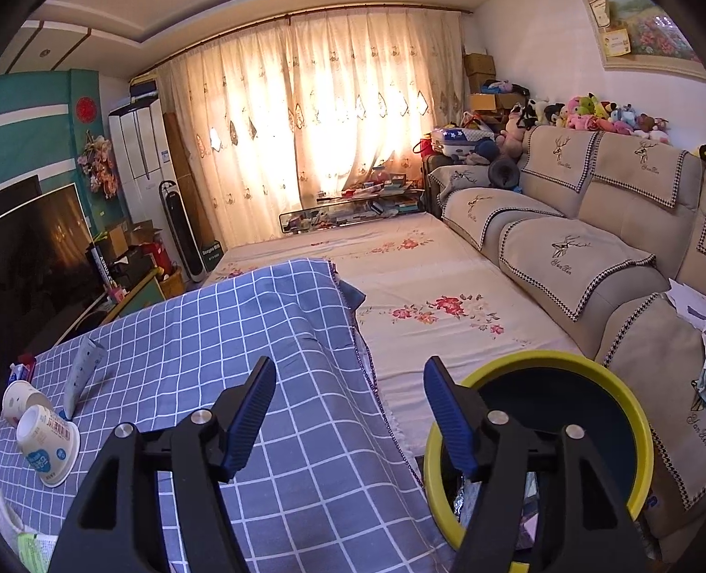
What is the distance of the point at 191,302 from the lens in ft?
1.060

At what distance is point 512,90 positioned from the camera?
162.2 cm

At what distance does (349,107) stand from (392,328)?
6.982 feet

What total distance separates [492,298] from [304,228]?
1.742 m

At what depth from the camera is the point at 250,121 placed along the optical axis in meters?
2.159

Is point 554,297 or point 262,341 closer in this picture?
point 262,341

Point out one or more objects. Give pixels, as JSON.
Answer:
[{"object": "yellow-rimmed bin", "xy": [645, 432]}]

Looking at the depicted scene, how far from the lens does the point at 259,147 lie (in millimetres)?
2288

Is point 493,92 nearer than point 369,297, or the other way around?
point 369,297

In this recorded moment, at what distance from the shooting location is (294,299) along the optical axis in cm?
32.7

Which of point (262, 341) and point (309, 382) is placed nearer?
point (309, 382)

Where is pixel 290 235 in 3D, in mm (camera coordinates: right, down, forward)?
(-538, -443, 2386)

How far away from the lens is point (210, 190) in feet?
7.879

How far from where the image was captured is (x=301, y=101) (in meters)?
2.138

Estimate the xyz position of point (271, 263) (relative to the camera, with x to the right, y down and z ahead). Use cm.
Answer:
(-56.3, -16.0, 189.6)

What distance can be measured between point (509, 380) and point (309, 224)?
232.0 centimetres

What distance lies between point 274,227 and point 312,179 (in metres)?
0.592

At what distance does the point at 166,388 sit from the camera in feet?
0.724
